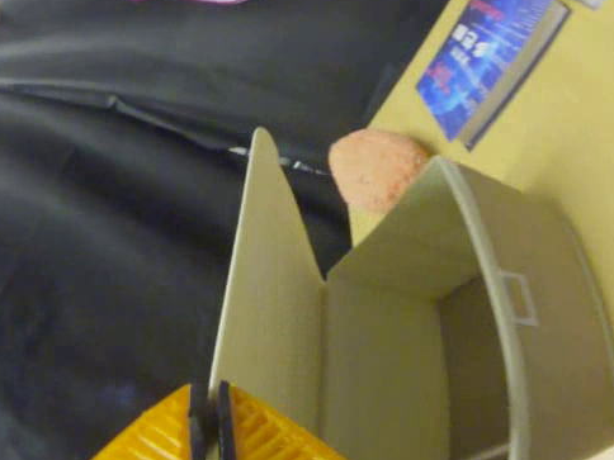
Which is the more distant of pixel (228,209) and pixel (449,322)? pixel (228,209)
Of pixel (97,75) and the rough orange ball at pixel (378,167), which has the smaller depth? rough orange ball at pixel (378,167)
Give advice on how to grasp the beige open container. Pinch one of its thin upright walls between the fingers and lift gently, keeping it level.
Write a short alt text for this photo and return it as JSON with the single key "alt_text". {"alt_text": "Orange gripper fingers at the edge of an open beige holder on a yellow surface, with a rough orange lump and a blue book behind it and black sheeting to the left."}
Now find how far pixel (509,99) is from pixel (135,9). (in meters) 0.725
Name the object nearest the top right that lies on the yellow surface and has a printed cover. A blue-covered book or box
